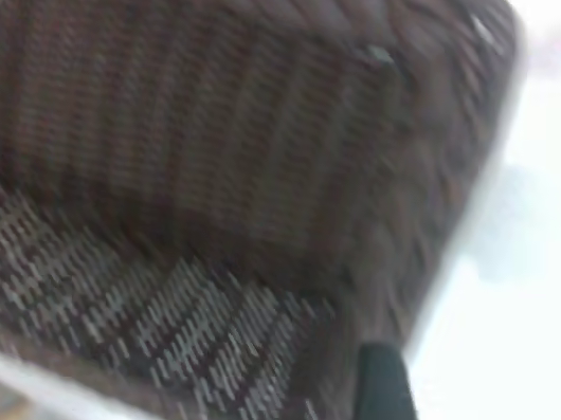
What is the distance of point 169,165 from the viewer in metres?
0.340

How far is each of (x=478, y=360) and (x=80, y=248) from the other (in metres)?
0.207

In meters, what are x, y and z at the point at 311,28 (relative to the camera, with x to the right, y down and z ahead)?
(0.014, -0.083, 0.299)

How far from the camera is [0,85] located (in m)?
0.370

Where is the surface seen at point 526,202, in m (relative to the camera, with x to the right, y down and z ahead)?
(0.110, -0.003, 0.293)

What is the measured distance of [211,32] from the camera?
322 millimetres

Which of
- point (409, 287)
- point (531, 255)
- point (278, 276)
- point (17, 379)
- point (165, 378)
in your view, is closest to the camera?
point (409, 287)

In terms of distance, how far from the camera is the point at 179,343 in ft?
0.918

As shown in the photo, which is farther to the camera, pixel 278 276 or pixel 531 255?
pixel 278 276

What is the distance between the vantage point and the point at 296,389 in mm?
261

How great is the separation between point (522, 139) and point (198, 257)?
169mm

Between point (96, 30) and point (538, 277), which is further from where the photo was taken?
point (96, 30)

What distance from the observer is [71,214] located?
0.359 m

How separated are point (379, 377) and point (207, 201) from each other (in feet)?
0.775

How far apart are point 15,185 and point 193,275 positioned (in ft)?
0.424

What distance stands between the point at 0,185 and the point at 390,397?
33.2 centimetres

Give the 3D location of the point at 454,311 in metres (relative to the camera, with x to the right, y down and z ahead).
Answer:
(0.084, 0.049, 0.312)

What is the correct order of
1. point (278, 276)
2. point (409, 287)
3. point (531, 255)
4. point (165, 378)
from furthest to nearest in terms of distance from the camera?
point (278, 276) > point (531, 255) > point (165, 378) > point (409, 287)

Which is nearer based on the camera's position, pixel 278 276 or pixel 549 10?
pixel 549 10

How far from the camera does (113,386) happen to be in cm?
26.0

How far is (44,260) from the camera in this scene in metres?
0.318

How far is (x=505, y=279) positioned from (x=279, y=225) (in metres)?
0.110

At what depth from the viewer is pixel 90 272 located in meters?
0.315
